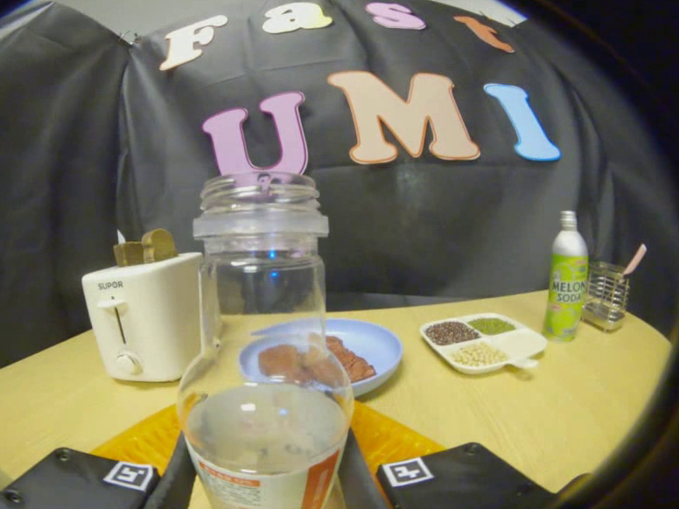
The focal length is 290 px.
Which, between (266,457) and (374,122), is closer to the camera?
(266,457)

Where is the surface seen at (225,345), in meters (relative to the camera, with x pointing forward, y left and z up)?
(0.077, 0.034, -0.032)

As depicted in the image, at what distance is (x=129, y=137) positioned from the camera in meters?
0.716

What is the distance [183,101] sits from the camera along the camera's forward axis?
697 millimetres

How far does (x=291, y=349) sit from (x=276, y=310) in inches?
0.60

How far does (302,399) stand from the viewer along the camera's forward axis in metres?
0.077

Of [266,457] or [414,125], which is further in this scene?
[414,125]

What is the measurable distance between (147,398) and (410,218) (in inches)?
24.99

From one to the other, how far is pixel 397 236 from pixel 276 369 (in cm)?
61.0

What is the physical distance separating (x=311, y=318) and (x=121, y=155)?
1.030 meters

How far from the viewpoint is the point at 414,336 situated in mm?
394

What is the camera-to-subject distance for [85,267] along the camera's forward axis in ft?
1.813

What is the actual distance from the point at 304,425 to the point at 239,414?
0.067 ft

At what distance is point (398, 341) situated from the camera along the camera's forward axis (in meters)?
0.319

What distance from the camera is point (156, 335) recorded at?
0.865 feet

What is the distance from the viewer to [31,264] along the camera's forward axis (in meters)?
0.367

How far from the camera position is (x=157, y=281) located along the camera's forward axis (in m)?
0.272

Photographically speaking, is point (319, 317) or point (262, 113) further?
point (262, 113)

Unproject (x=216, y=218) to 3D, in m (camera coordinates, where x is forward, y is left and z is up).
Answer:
(0.080, 0.036, 0.013)

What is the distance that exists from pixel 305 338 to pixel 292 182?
2.19 inches

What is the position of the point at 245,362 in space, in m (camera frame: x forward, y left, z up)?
(0.076, 0.027, -0.037)
